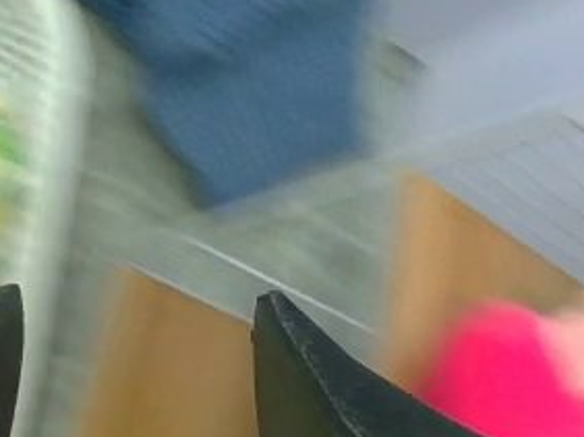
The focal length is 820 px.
| Euclidean the pink-clad doll @ (520, 382)–the white slotted basket @ (44, 46) (cm) | 30.3 |
| point (549, 419) to point (582, 46) dist (cm) | 48.0 |
| the white slotted basket @ (44, 46) camera distance (cm) | 43.4 |
| depth order point (464, 9) vs the pink-clad doll @ (520, 382) - farther | point (464, 9) |
